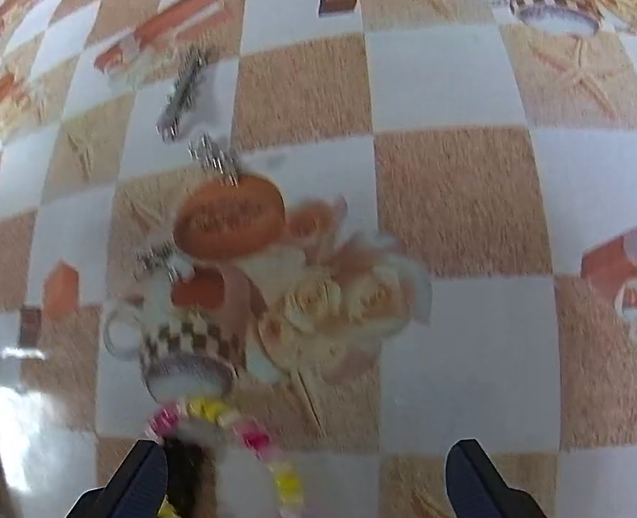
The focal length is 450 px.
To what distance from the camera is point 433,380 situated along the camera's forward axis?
15.0 cm

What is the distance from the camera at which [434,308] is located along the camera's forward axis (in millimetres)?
157

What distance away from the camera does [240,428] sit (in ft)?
0.503

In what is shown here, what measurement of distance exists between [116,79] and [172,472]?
0.229 metres

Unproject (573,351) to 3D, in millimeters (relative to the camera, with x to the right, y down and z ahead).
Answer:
(92, 30, 139)

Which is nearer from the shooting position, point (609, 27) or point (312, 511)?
point (312, 511)

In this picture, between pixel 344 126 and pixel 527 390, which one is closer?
pixel 527 390

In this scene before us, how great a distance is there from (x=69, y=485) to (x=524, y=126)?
0.887 ft

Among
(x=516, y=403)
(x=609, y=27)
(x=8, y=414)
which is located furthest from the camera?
(x=8, y=414)

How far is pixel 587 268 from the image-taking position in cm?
14.6

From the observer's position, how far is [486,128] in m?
0.172

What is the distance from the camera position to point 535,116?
6.61 inches

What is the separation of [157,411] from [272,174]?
0.113m

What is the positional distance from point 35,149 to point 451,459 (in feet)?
0.984

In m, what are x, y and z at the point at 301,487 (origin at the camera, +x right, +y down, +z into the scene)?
(-0.006, 0.084, 0.150)

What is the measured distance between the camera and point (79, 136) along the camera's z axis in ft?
0.785

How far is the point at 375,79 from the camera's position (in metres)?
0.192

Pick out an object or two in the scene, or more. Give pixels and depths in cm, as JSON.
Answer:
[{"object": "silver hair clip", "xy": [183, 91], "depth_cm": 22.0}, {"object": "black hair clip", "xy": [187, 481], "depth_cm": 15.7}]
